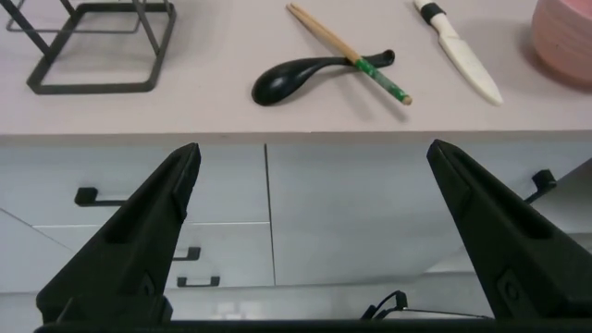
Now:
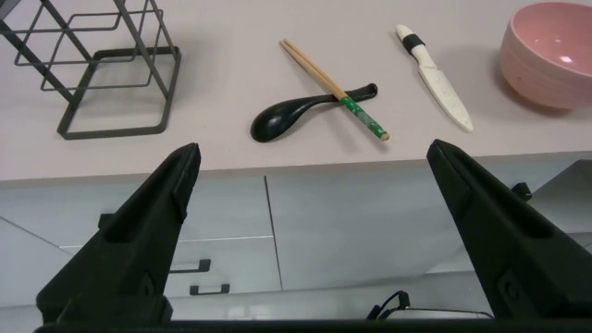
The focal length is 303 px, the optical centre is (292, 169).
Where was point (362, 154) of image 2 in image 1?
[377, 122]
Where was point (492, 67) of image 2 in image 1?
[520, 41]
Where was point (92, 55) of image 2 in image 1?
[75, 7]
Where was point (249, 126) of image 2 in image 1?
[250, 87]
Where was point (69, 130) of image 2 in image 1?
[43, 83]
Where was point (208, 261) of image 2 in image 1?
[198, 249]
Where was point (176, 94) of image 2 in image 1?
[168, 53]
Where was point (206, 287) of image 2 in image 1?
[195, 279]
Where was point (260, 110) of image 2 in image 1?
[262, 71]
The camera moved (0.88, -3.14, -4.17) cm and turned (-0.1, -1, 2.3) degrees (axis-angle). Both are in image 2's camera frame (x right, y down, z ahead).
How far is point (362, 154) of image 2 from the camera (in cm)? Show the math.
Same point in image 1: (377, 122)
Lens distortion: small
Without the rotation = (377, 122) rotated by (0.1, 1, -2.3) degrees = (381, 118)
Shift in y = 118 - 154 = -36 px
Pixels from centre = 118 - 169 = -51 px
Depth = (focal length * move down - pixels from centre * move ahead) / shift = (303 * (-3.14) - (-51) * (-4.17)) / (-36) = (-951.42 - 212.67) / (-36) = -1164.09 / (-36) = 32.3 cm
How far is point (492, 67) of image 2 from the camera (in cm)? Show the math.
Same point in image 1: (520, 41)
Lens distortion: small
Without the rotation = (520, 41) rotated by (0.1, 1, -2.3) degrees = (523, 29)
Shift in y = 29 - 67 = -38 px
Pixels from centre = 29 - 169 = -140 px
Depth = (focal length * move down - pixels from centre * move ahead) / shift = (303 * (-3.14) - (-140) * (-4.17)) / (-38) = (-951.42 - 583.8) / (-38) = -1535.22 / (-38) = 40.4 cm
